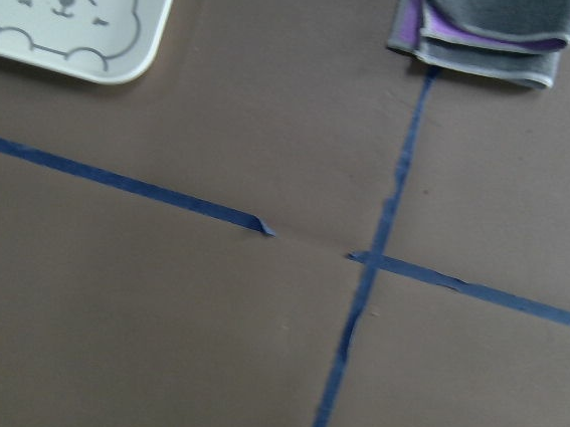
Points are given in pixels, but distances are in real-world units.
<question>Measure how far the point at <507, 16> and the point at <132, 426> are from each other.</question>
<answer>389 mm</answer>
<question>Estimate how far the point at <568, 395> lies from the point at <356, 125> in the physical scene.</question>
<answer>246 mm</answer>
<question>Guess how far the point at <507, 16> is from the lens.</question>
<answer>325 mm</answer>
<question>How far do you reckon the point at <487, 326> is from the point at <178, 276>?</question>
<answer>223 mm</answer>
